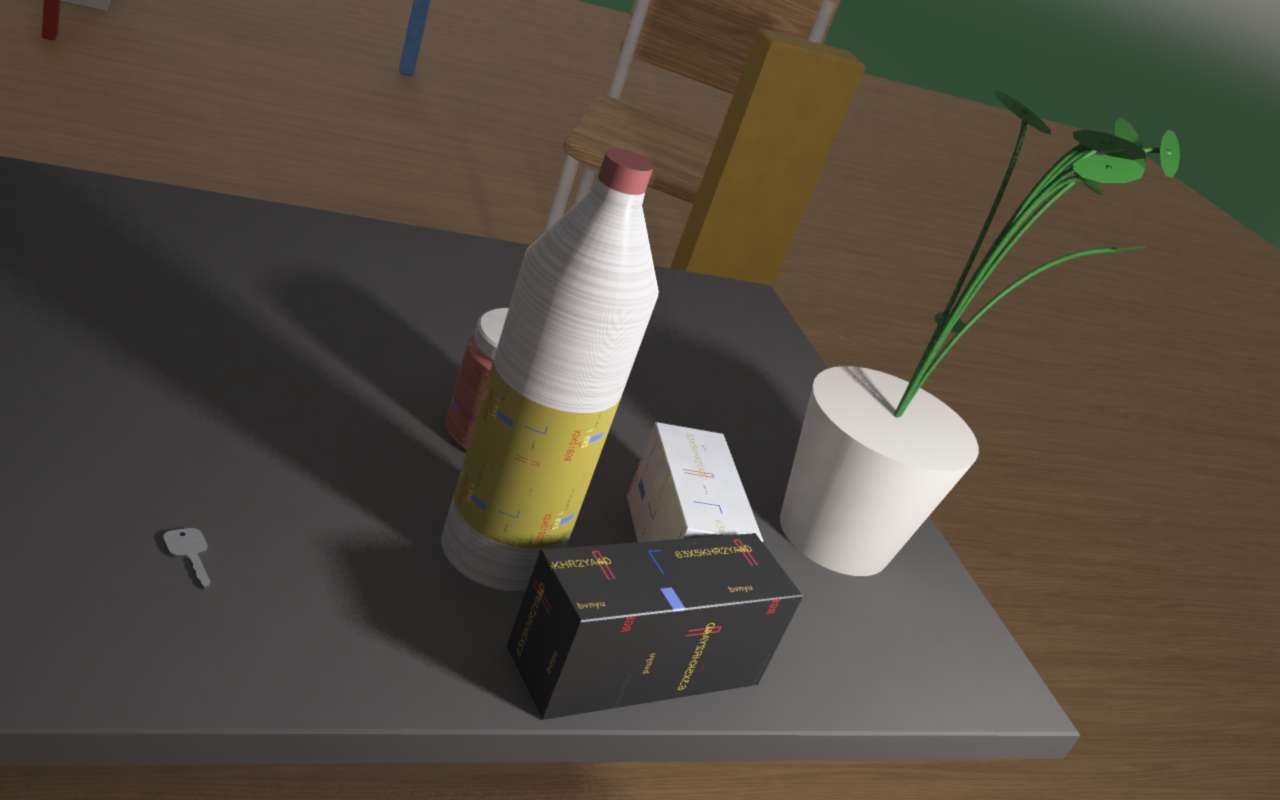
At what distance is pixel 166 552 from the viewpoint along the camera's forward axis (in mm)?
765

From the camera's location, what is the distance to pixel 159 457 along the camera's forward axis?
838 millimetres

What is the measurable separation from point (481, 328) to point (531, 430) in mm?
179

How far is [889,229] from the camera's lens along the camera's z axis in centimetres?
400.9

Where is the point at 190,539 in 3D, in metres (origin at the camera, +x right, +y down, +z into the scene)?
(-0.292, 0.091, 0.776)

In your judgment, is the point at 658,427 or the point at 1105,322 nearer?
the point at 658,427

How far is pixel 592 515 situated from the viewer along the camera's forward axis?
93.9 centimetres

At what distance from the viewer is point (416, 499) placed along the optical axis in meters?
0.888

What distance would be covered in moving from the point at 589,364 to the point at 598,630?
0.532ft

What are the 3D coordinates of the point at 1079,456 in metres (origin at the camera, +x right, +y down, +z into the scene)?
(1.105, 0.142, 3.006)

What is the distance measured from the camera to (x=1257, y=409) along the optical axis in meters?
3.680

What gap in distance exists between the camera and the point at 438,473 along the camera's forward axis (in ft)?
3.026

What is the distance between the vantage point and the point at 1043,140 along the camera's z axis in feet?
19.200

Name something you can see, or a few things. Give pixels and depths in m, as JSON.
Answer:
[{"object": "key", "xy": [188, 550], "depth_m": 0.767}, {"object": "box", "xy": [649, 621], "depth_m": 0.733}]

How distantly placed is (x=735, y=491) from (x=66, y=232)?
0.629m

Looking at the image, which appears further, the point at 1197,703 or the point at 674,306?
the point at 1197,703

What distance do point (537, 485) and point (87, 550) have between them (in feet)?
0.927

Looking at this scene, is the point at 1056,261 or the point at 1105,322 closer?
the point at 1056,261
